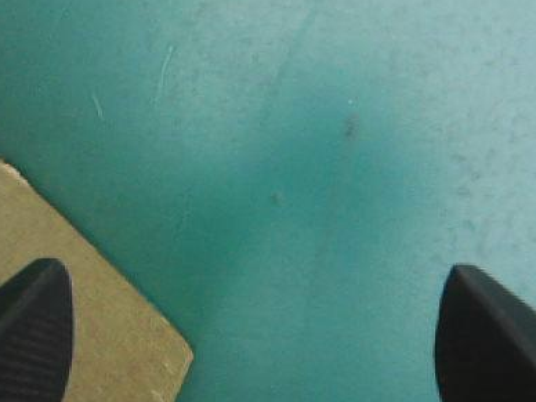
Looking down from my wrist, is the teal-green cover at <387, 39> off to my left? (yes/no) no
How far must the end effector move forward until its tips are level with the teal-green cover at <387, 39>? Roughly 0.134 meters ahead of the tips.
